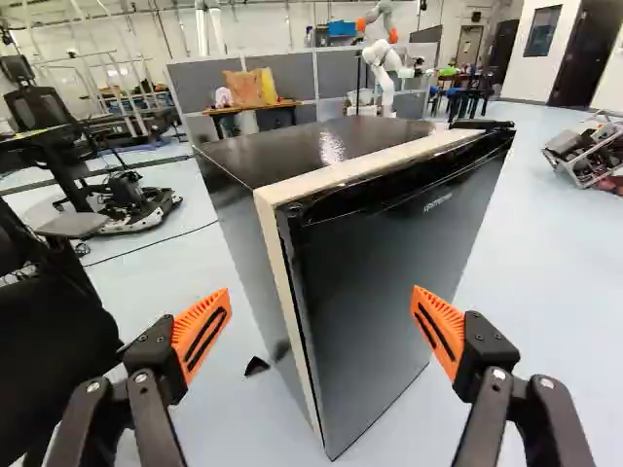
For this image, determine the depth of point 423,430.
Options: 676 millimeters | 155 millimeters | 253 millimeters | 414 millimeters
676 millimeters
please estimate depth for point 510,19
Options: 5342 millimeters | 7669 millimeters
5342 millimeters
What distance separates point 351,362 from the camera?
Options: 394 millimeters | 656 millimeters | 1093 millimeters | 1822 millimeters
394 millimeters
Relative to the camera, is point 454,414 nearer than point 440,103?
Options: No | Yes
Yes
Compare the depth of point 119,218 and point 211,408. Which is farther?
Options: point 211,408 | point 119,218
point 119,218
